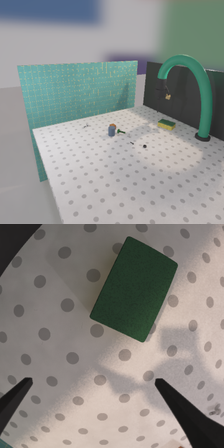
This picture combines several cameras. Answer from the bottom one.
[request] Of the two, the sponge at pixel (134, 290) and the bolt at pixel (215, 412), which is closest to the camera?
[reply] The sponge.
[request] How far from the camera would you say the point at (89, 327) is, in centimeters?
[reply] 20cm.
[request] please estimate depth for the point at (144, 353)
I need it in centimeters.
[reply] 22cm.
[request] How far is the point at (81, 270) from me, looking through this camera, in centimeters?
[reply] 18cm.
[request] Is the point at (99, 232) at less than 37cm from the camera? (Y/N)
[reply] Y.
